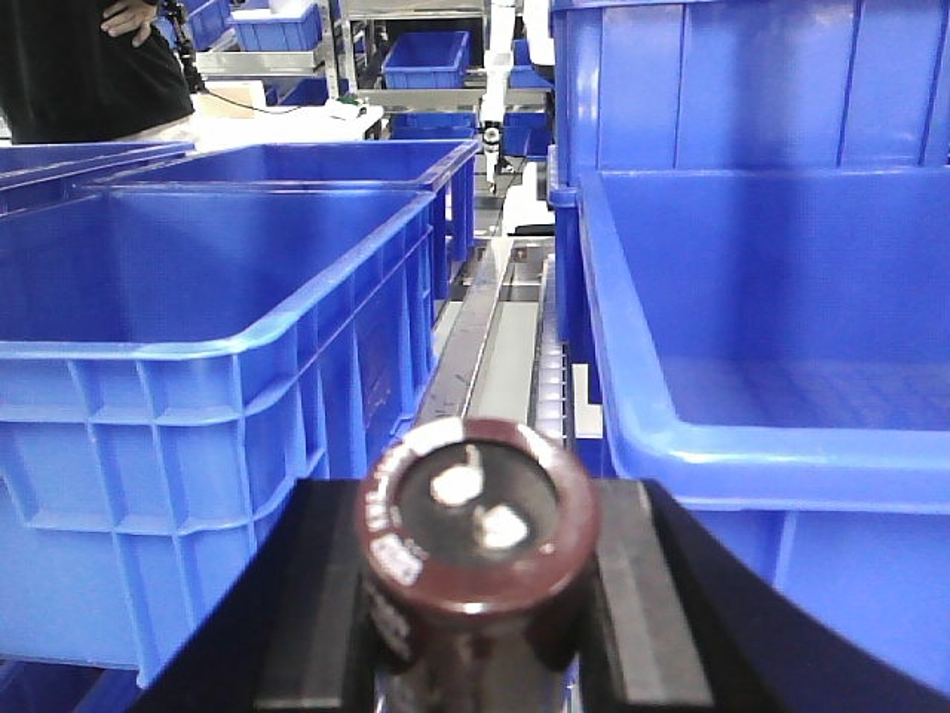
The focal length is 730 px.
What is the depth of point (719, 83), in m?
0.59
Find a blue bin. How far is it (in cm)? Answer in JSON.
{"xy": [223, 345], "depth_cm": 26.5}
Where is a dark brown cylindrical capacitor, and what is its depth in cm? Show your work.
Pixel: (480, 516)
Edge pixels: (367, 565), (591, 565)
Size in pixels = 591 - 367 = 224 px
Physical size: about 2.5 cm
Distance from the camera = focal length * physical size / size in pixels = 730 * 2.5 / 224 = 8.1 cm
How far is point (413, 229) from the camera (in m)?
0.55
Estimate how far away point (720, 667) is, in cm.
7.3
